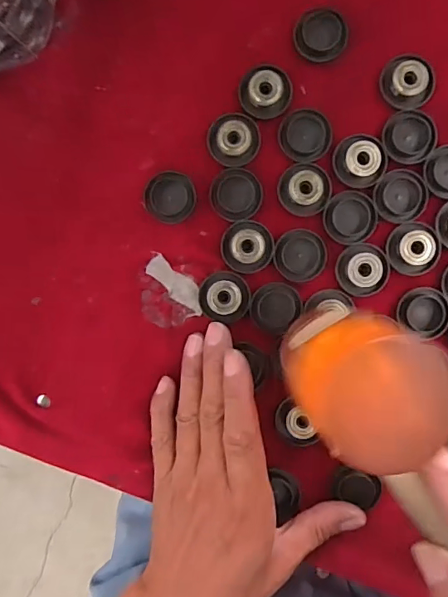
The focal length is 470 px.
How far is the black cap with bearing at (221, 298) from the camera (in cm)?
29.8
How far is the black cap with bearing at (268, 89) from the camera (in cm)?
29.6
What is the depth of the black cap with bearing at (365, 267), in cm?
29.5
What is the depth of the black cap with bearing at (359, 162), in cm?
29.2
